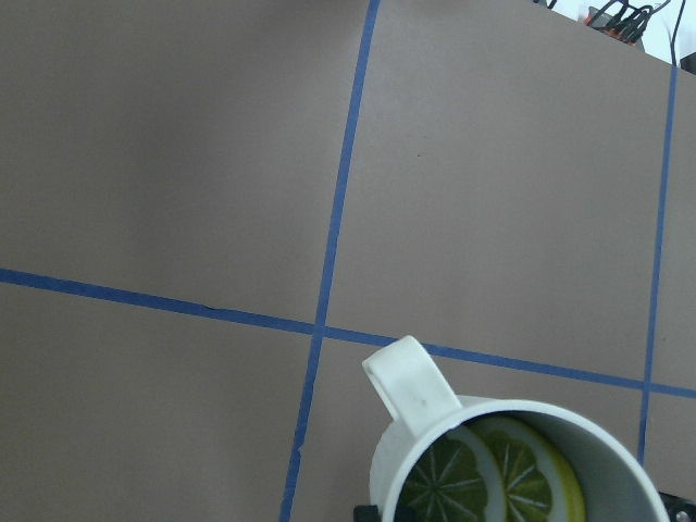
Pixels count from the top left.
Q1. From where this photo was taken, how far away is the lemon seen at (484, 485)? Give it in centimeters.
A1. 22.5 cm

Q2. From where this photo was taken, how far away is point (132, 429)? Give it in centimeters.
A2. 39.6 cm

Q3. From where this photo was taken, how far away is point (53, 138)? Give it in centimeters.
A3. 39.7 cm

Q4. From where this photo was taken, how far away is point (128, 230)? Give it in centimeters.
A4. 40.8 cm

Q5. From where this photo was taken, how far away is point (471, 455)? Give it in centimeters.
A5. 23.0 cm

